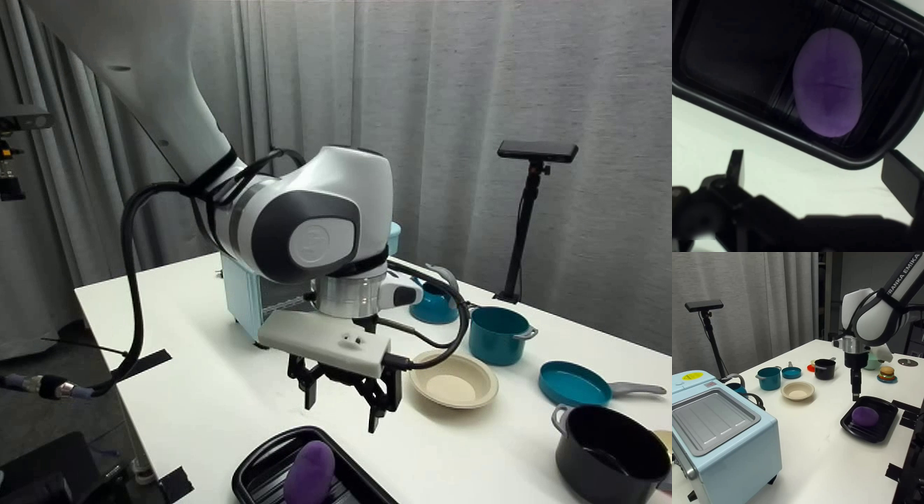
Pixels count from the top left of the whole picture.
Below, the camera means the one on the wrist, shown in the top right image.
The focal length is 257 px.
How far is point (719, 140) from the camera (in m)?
0.275
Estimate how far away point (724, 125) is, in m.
0.271
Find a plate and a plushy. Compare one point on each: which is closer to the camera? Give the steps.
Plate: at (743, 56), depth: about 25.2 cm
Plushy: at (828, 84), depth: about 19.3 cm
Depths: 19.3 < 25.2
Closer to the camera: plushy
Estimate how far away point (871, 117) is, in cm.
26.6
